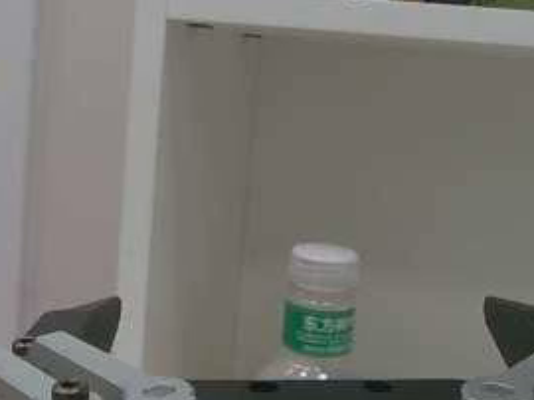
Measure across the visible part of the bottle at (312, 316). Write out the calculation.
True size ~ 4.1 cm
Edges: (282, 308), (353, 327)
Size in pixels = sqrt((353 - 282)**2 + (327 - 308)**2) = 73 px
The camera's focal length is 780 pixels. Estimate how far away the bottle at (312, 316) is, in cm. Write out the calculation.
Depth = focal length * true size / size in pixels = 780 * 4.1 / 73 = 43.8 cm
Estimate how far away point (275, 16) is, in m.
0.408
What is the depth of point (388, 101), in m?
0.632
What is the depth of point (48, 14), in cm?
70.0
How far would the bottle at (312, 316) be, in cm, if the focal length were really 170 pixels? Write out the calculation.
Depth = focal length * true size / size in pixels = 170 * 4.1 / 73 = 9.5 cm
